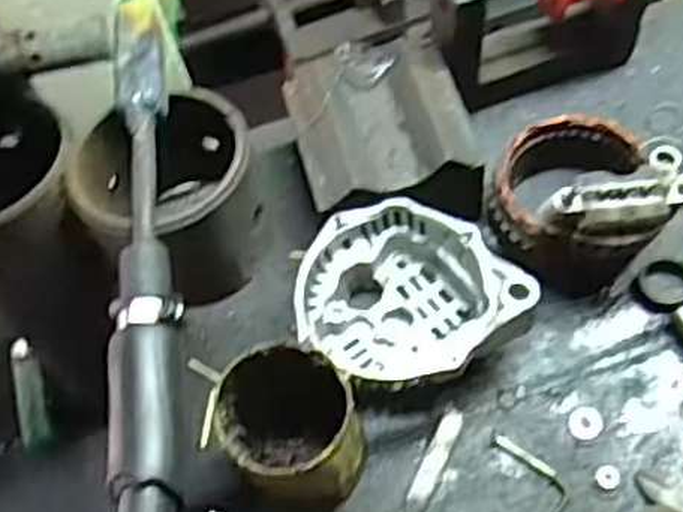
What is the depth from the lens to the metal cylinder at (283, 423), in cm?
49.4
